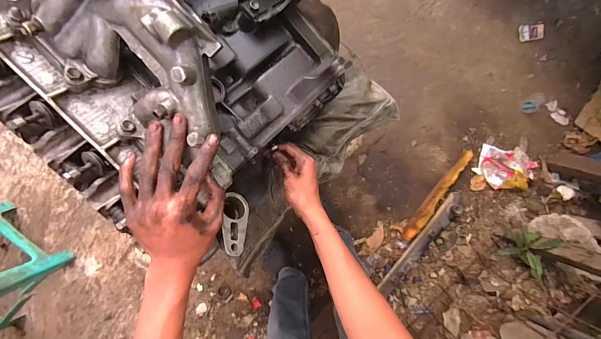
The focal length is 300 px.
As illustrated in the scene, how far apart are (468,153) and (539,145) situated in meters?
0.355

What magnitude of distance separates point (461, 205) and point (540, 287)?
0.336 meters

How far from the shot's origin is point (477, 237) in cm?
112.0

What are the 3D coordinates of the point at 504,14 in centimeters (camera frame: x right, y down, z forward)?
(79.7, -60.5, 117.6)

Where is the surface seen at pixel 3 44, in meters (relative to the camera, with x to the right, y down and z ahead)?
(-0.301, -0.126, 0.305)

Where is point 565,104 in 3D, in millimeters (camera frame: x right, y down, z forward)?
(1052, -258, 1196)

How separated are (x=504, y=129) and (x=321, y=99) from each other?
106.7cm

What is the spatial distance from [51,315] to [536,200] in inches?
74.68

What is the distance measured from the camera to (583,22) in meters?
1.170

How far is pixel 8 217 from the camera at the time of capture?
3.573 feet

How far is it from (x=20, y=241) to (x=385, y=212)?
1.274 m

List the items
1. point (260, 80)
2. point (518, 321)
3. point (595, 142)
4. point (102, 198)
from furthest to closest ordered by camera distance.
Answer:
point (595, 142) → point (518, 321) → point (260, 80) → point (102, 198)

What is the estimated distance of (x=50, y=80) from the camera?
0.321 metres

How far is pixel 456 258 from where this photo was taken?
111.3 centimetres

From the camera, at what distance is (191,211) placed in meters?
0.306

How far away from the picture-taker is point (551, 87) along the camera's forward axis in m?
1.197

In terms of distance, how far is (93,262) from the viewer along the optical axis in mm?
1155

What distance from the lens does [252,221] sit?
0.597 m

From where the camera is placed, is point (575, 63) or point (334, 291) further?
point (575, 63)

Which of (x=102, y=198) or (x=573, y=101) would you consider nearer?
(x=102, y=198)

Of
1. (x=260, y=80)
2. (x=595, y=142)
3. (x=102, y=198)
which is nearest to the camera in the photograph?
(x=102, y=198)

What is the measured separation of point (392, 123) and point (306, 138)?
67.5 cm

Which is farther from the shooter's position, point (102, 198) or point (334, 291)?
point (334, 291)
